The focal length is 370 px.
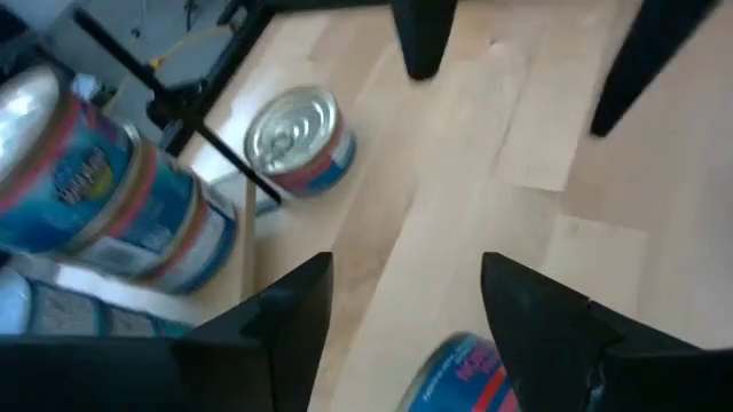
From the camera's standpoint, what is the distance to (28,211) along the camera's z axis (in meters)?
0.156

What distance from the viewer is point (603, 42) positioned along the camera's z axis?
27.3cm

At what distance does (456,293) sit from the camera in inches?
8.93

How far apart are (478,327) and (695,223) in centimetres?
12.8

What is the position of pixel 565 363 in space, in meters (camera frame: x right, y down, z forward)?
(0.037, 0.029, 0.069)

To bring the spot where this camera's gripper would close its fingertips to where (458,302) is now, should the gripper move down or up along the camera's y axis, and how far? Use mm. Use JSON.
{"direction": "down", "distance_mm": 37}

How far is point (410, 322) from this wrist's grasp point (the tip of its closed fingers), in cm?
13.0

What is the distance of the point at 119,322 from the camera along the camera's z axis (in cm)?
17.5

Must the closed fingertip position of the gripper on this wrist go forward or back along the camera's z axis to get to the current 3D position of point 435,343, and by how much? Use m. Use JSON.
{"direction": "forward", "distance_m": 0.108}

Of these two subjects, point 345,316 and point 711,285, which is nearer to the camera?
point 711,285

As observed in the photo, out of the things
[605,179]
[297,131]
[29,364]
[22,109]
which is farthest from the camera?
[297,131]

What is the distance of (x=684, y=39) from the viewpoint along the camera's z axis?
76 mm

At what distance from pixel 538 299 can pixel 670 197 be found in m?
0.188

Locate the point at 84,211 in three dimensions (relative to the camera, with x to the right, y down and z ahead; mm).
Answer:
(-132, 0, 170)

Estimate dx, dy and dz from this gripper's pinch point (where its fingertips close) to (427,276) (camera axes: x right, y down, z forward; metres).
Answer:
(0.027, 0.024, 0.130)

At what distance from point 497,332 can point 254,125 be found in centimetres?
27.4

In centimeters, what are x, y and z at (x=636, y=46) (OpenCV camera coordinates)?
(5.8, -3.6, 7.9)

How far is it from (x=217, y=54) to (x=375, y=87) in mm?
236

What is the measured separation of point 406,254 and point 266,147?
0.141 metres

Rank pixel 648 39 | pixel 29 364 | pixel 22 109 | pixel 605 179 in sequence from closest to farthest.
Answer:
pixel 29 364
pixel 648 39
pixel 22 109
pixel 605 179

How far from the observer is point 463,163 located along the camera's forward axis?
0.884 feet

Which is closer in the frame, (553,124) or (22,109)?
(22,109)

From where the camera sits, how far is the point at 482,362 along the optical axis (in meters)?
0.139

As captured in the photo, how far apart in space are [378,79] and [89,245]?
26.2 cm

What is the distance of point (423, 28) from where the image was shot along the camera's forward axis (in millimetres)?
114

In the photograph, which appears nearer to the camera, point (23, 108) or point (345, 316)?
point (23, 108)

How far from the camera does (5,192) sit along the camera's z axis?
14.8 cm
